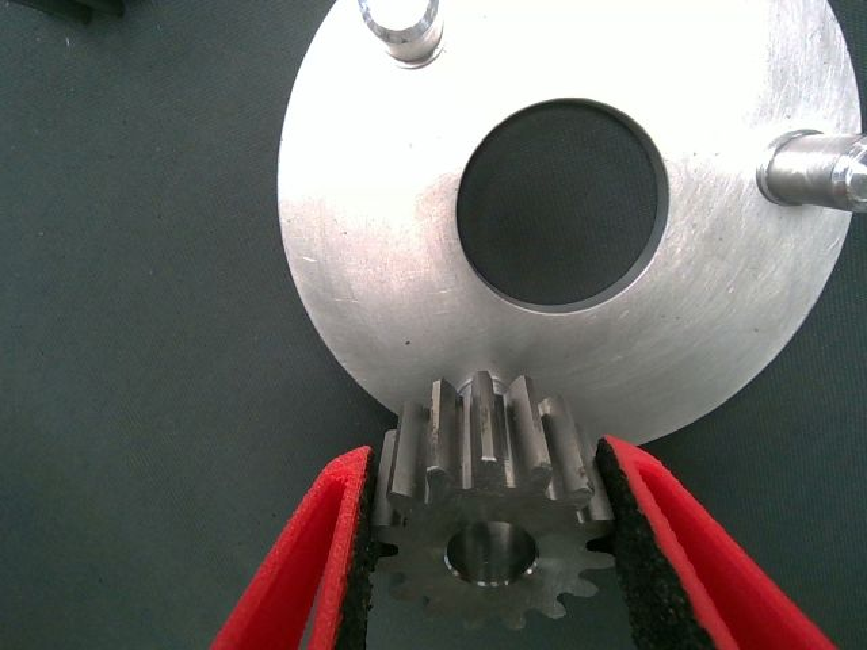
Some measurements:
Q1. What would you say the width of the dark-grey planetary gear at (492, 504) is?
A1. 38 millimeters.

